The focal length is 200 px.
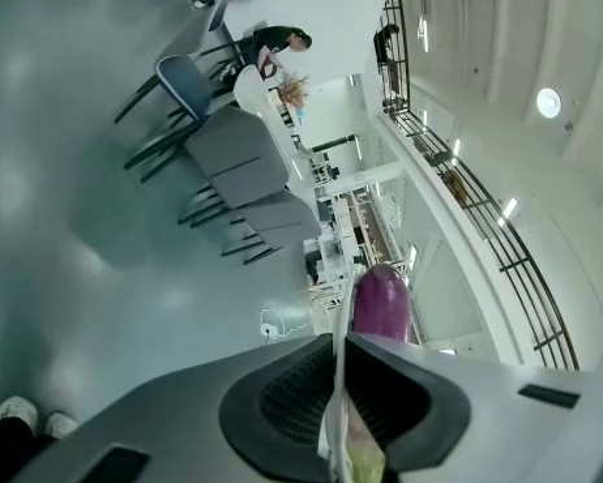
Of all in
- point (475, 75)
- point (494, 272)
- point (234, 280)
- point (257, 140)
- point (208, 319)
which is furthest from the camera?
point (475, 75)

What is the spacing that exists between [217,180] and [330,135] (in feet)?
22.286

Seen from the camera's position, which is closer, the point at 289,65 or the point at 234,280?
the point at 234,280

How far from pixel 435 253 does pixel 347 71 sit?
4.192m

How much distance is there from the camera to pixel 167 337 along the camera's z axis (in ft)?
2.901

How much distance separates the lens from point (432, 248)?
3743 millimetres

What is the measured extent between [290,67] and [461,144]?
6.197 m

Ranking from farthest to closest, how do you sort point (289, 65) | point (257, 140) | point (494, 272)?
point (289, 65), point (494, 272), point (257, 140)

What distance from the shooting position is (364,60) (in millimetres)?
2711

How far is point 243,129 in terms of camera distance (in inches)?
27.72

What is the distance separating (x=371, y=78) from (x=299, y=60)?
2521mm

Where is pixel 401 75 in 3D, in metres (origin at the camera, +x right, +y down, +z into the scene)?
(2.565, -4.649, 4.009)

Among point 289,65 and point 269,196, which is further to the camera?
point 289,65

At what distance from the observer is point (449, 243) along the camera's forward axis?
8.416 feet

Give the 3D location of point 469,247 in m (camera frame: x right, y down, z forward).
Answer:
(2.545, 0.100, 2.374)

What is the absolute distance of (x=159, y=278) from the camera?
0.969 metres

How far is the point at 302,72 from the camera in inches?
112.81

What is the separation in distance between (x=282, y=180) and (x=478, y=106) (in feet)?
23.465

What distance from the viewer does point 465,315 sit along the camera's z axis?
2922 millimetres

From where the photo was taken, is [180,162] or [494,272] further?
[494,272]

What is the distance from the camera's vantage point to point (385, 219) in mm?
3379

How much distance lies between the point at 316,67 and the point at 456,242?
3.822 m

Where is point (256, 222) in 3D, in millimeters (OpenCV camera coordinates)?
(-265, -110, 1164)
